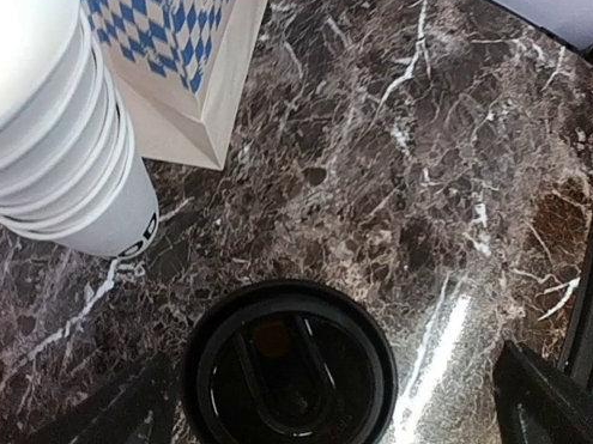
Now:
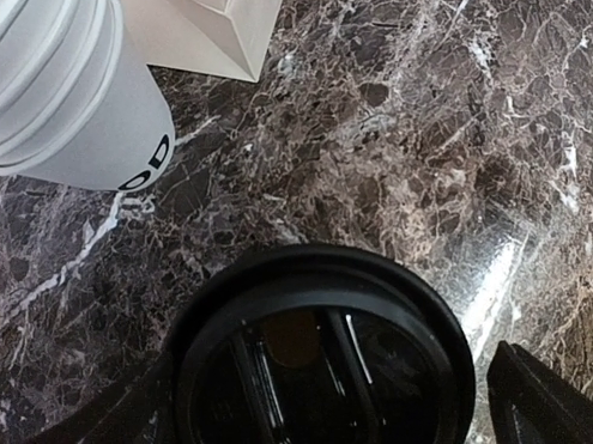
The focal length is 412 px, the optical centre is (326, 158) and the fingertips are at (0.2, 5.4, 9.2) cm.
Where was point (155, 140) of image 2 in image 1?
[148, 217]
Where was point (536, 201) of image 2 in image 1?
[452, 250]
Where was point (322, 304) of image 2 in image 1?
[293, 310]
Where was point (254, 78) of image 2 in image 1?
[220, 167]
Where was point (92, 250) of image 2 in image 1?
[93, 307]
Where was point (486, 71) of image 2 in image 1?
[405, 150]
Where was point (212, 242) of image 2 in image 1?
[193, 297]
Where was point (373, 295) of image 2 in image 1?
[327, 307]
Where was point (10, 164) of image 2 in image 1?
[52, 232]
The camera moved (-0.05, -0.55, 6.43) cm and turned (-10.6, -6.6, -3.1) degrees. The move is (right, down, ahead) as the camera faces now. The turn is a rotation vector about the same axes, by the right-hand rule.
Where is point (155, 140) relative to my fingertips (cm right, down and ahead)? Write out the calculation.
Match in image 1: (148, 217)
Lens distortion: too large to triangulate
Estimated depth ≈ 18.7 cm
Right of the camera ≈ -8.3 cm
Down from the camera ≈ -0.9 cm
From the fingertips = (right, down, depth) − fingertips = (-8.3, -0.9, 18.7) − (0.2, 5.4, 9.2) = (-8.5, -6.3, 9.5) cm
Between the fingers? no
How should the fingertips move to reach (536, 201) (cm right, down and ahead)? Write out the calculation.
Match in image 1: (452, 250)
Lens distortion: too large to triangulate
Estimated depth ≈ 22.5 cm
Right of the camera ≈ 12.6 cm
Down from the camera ≈ 2.6 cm
From the fingertips = (right, down, depth) − fingertips = (12.6, 2.6, 22.5) − (0.2, 5.4, 9.2) = (12.4, -2.8, 13.3) cm
Between the fingers? no
